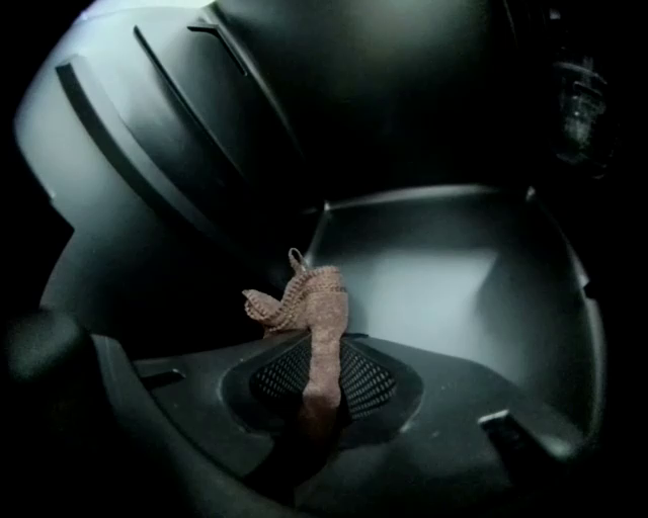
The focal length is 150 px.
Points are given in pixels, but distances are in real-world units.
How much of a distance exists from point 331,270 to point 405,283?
65 mm

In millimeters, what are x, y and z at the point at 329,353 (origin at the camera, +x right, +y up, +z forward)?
(4, -68, 96)

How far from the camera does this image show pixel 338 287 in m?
0.108

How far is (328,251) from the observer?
0.172 metres

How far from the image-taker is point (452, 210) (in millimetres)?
133

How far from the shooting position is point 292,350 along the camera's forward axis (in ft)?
0.259

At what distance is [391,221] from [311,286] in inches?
4.57

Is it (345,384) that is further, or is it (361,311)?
(361,311)

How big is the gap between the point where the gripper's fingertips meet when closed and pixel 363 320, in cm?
4.0

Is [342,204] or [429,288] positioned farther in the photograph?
[342,204]

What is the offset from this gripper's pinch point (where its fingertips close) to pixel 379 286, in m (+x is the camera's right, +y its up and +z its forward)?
(0.055, 0.027, 0.021)

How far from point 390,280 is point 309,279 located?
7.0 cm

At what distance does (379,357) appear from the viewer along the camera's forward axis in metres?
0.066

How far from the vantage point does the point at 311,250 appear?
180mm

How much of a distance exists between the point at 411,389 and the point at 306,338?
70 millimetres

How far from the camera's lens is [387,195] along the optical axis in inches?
6.94

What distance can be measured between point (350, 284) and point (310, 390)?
9.2cm

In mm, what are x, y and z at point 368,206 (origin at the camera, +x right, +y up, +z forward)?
(56, 63, 186)

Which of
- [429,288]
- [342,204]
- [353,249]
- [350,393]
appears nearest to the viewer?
[350,393]

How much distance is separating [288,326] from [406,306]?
9.2cm

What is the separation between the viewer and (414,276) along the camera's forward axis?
11.9 centimetres

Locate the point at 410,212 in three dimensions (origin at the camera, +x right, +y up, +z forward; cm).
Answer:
(9.6, 4.9, 15.4)

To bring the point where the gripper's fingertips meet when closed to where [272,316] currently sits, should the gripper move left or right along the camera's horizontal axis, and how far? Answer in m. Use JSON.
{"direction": "left", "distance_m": 0.031}

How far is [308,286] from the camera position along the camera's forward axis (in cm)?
10.8

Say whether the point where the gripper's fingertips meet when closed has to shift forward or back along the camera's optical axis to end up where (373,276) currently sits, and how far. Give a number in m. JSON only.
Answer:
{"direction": "forward", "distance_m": 0.028}

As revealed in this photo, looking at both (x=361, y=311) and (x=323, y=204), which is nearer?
(x=361, y=311)

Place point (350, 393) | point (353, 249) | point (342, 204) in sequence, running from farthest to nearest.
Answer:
point (342, 204) > point (353, 249) > point (350, 393)
